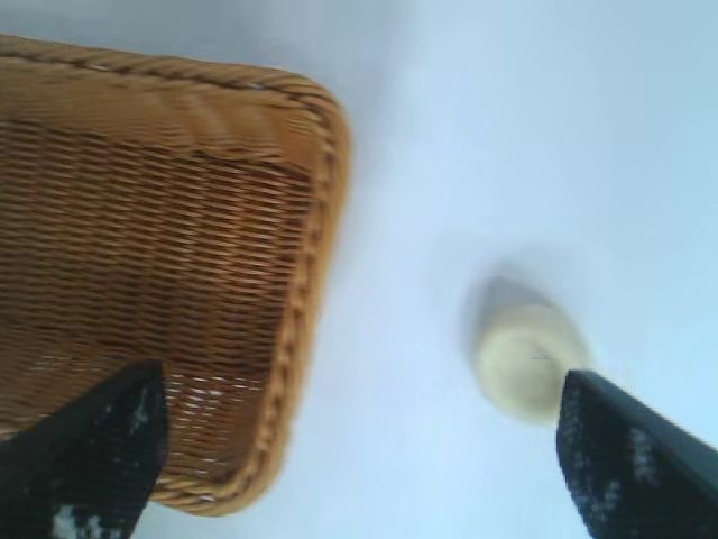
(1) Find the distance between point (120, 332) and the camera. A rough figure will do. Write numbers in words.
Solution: Thirty-three centimetres
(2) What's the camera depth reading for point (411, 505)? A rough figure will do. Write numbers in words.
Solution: Thirty-one centimetres
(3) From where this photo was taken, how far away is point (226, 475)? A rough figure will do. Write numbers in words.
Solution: Twenty-five centimetres
